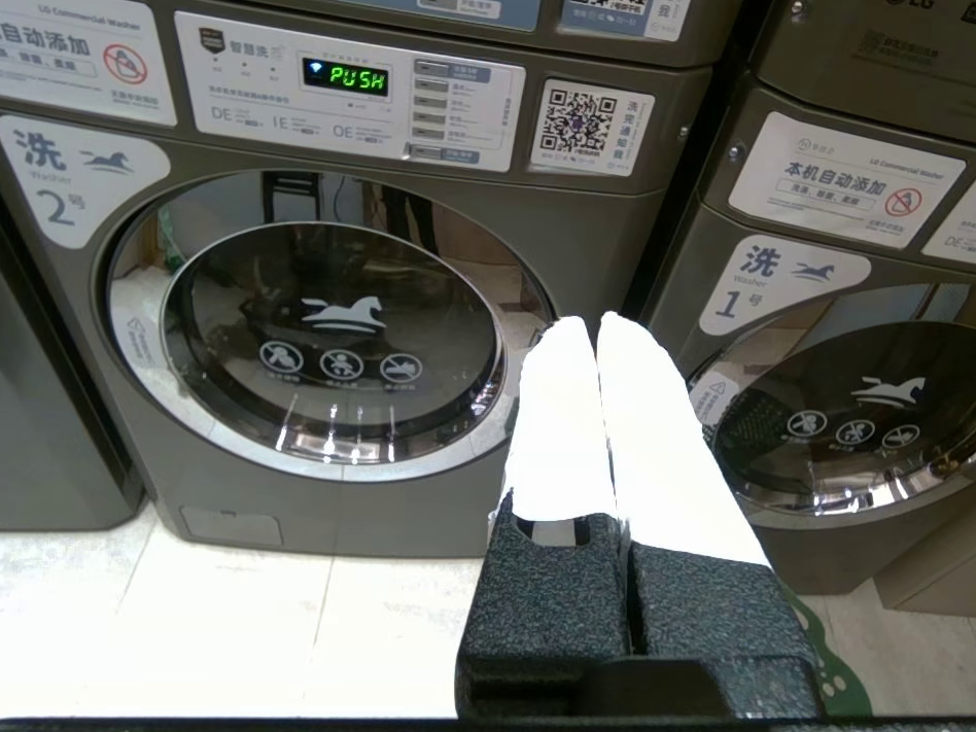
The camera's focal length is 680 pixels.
Taking the camera as the origin, where is the QR sticker? Express it as x, y, z in inches along x right, y up, z backward.
(1.9, 8.7, -24.0)
x, y, z in inches of the horse logo relative to the camera (x right, y up, z backward)?
(18.7, -1.8, -35.4)
